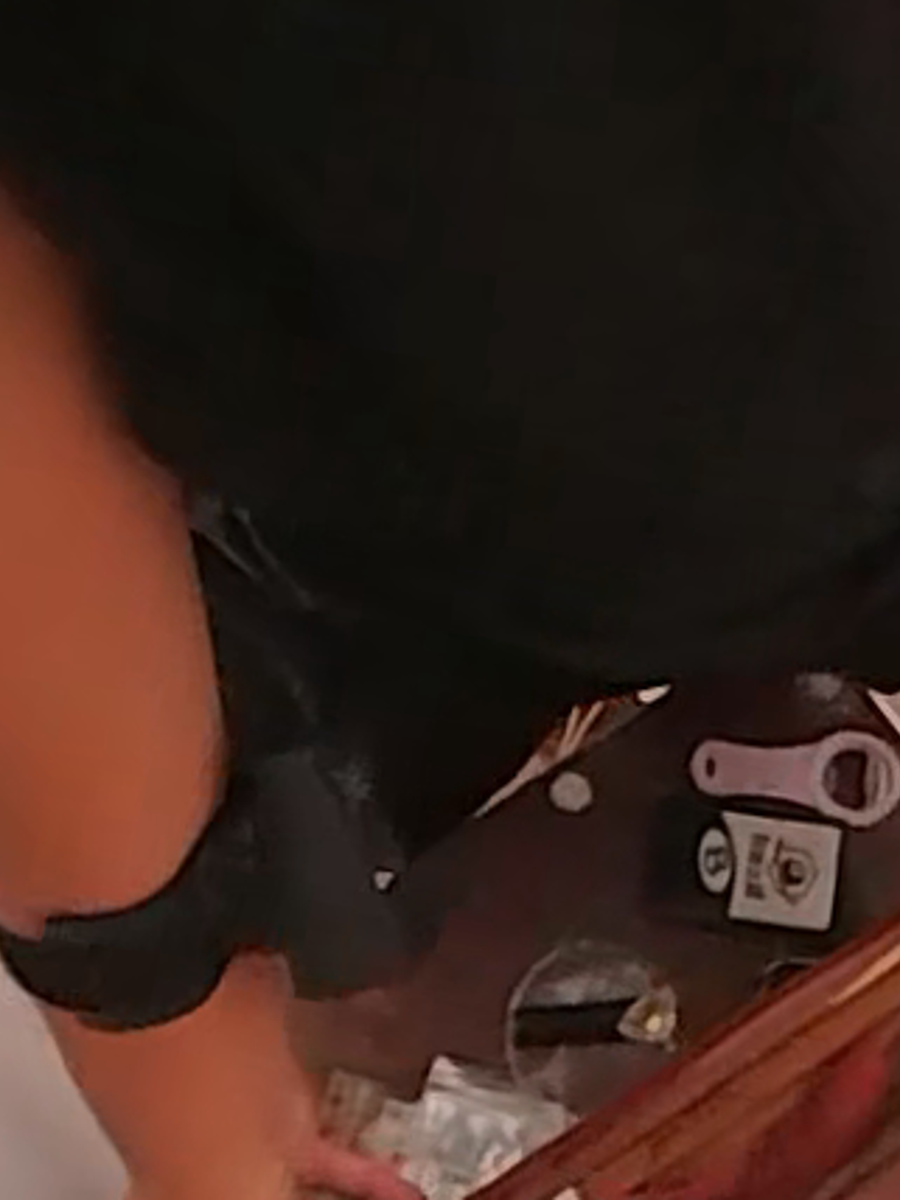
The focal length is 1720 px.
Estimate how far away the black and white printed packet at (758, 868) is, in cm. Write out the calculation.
Edge pixels: (647, 863), (842, 884)
Physical span: about 9.3 cm
Span in pixels = sqrt((842 - 647)^2 + (884 - 863)^2) = 196 px
Distance from the camera = focal length * physical span / span in pixels = 1720 * 9.3 / 196 = 81.6 cm
